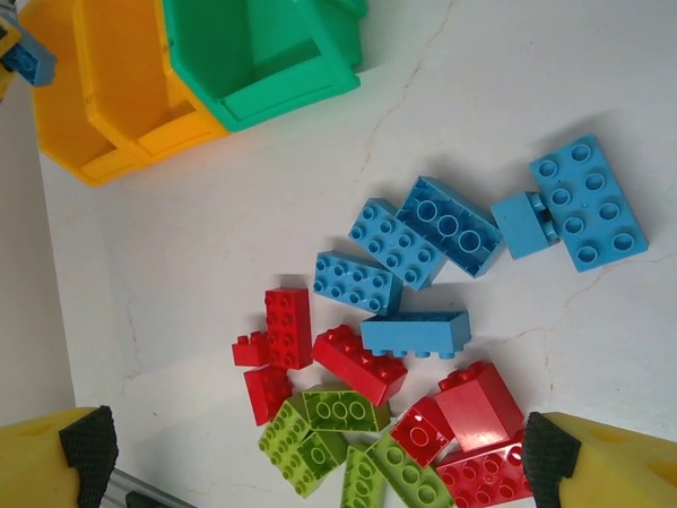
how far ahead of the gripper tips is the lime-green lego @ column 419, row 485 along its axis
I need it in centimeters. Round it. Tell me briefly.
14 centimeters forward.
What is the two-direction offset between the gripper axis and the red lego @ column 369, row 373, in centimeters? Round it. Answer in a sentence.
Move the gripper 3 centimeters to the right and 12 centimeters down.
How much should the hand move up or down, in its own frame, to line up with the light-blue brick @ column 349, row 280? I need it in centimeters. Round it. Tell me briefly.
Move 8 centimeters down.
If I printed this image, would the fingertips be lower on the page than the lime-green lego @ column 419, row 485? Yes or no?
No.
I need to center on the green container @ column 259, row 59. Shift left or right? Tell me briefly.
Pretty sure it's left.
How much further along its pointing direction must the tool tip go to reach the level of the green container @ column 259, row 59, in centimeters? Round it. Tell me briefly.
33 centimeters from the fingertips.
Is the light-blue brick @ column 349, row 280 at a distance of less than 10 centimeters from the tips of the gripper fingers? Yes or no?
No.
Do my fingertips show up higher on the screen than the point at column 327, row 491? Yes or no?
Yes.
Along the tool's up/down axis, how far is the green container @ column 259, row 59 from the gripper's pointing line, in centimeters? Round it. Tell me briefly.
Jog 6 centimeters up.
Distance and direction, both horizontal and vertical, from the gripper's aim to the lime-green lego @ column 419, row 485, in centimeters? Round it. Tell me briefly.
Approximately 7 centimeters to the right and 20 centimeters down.
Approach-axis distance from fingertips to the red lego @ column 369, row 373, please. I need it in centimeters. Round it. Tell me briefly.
Looks like 17 centimeters.
